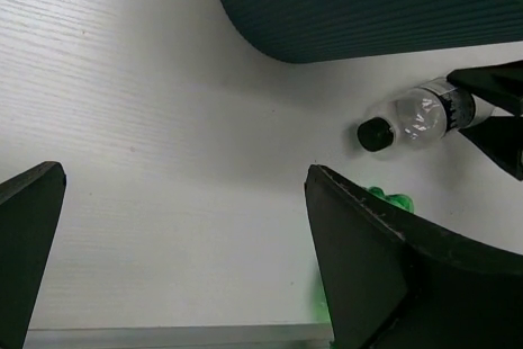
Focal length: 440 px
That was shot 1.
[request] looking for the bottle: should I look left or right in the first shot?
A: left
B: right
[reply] B
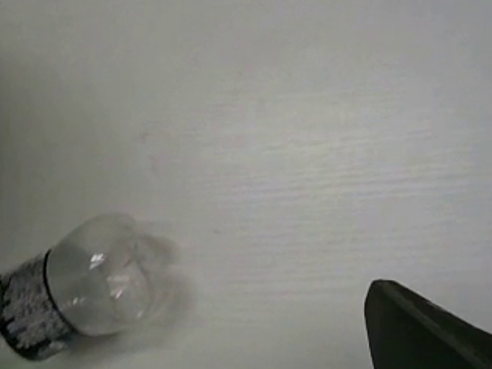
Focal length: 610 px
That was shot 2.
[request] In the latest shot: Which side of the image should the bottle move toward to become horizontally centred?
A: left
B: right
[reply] B
